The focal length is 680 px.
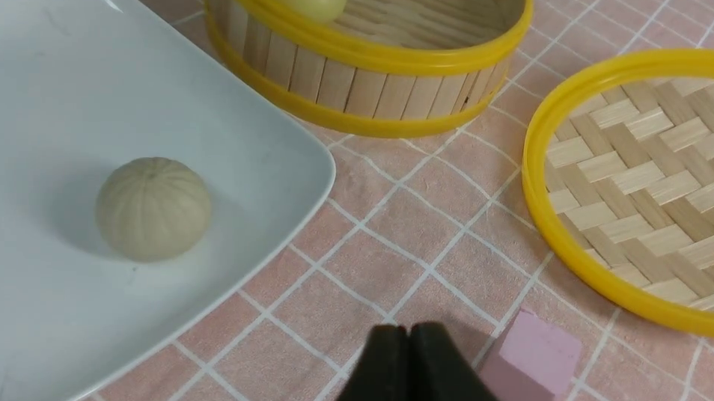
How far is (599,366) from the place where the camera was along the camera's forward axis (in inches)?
14.01

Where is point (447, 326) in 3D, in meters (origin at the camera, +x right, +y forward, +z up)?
(0.047, 0.353, -0.066)

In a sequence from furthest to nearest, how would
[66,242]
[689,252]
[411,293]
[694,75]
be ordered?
[694,75], [689,252], [411,293], [66,242]

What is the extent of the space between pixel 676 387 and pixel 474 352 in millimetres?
113

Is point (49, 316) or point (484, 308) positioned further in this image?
point (484, 308)

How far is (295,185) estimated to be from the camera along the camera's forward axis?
1.234ft

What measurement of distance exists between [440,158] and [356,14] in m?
0.121

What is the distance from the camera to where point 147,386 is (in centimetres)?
30.2

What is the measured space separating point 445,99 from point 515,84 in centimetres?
10.4

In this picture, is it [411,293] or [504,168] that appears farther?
[504,168]

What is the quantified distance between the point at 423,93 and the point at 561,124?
0.113 m

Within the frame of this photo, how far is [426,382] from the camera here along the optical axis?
0.093 metres

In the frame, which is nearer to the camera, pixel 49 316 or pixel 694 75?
pixel 49 316

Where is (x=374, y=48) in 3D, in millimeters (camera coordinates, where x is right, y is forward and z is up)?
(10, 389, 88)

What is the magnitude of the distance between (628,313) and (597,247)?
0.044m

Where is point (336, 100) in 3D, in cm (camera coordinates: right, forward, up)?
(-1.3, 41.6, 6.1)

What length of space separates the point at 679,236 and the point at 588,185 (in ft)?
0.206

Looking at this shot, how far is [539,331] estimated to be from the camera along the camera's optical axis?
12.68 inches

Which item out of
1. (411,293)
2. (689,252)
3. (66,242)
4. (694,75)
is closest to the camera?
(66,242)

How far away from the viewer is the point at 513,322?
323 mm

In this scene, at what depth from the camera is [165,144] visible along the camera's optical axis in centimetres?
39.1

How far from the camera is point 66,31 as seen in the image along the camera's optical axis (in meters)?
0.429

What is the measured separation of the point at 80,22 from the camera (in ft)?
1.426
